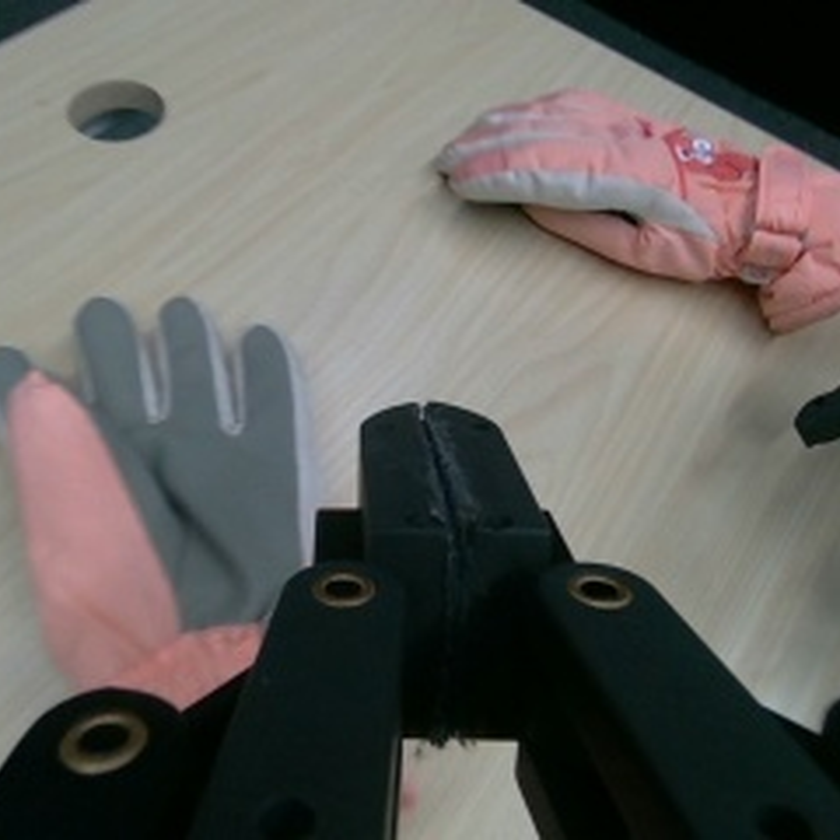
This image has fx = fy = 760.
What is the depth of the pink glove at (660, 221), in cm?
33.0
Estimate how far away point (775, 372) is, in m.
0.35
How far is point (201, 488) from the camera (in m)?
0.25
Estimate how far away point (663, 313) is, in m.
0.36
